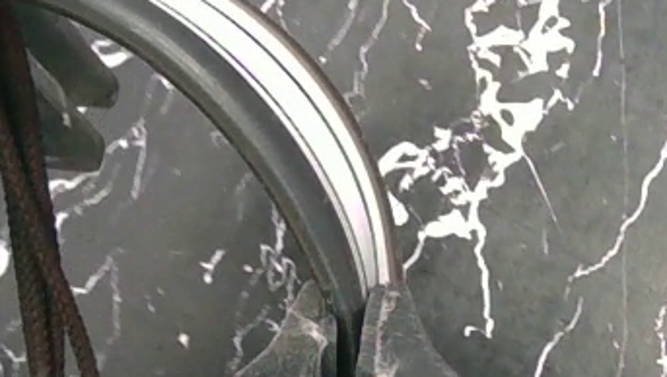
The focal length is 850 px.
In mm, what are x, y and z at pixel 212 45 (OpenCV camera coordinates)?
(-18, -22, 129)

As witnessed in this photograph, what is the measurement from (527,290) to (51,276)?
7.40 inches

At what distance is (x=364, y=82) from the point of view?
1.242 ft

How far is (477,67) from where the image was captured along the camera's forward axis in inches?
13.92

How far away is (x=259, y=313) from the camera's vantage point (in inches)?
14.42

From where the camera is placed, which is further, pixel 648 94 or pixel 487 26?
pixel 487 26

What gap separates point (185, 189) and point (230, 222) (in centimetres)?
3.3

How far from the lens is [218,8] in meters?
0.135

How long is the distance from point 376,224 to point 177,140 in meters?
0.299

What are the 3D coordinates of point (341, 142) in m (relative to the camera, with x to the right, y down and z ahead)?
(0.002, -0.007, 0.134)

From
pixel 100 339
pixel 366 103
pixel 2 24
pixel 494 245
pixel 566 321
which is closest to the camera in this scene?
pixel 2 24

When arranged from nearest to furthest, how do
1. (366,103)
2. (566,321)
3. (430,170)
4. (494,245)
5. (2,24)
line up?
(2,24), (566,321), (494,245), (430,170), (366,103)

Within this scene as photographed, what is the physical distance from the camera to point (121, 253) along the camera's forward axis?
41.4 centimetres

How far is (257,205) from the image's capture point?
1.263ft

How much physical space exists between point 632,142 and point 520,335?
8.4 centimetres

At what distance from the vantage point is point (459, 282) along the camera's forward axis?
12.87 inches

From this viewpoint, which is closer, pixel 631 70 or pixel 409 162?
pixel 631 70

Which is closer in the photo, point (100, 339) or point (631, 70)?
point (631, 70)

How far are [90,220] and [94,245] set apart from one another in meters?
0.014

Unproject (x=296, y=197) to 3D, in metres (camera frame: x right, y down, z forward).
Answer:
(-0.005, 0.001, 0.124)

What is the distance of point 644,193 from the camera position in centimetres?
30.3

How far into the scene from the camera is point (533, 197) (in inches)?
12.74
